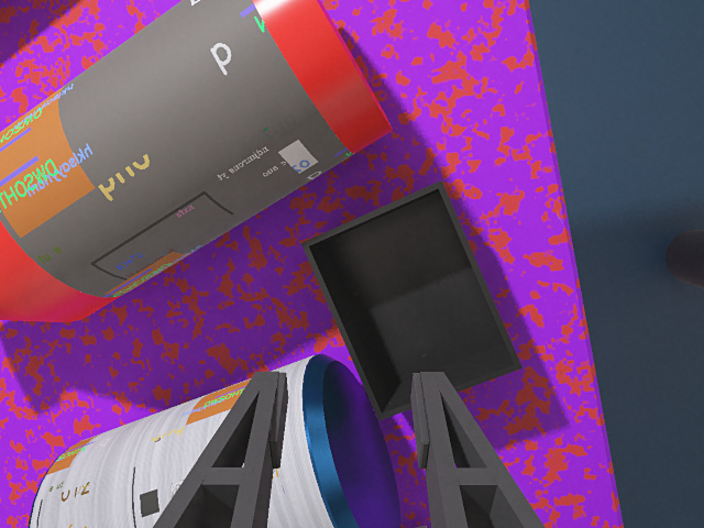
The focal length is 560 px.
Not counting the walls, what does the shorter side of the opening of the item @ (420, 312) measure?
48 mm
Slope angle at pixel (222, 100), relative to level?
17°
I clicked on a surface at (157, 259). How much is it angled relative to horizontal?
72°
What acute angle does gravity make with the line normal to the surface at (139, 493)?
33°
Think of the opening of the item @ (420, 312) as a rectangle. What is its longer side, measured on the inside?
63 mm
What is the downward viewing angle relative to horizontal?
79°
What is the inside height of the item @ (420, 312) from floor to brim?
30 mm
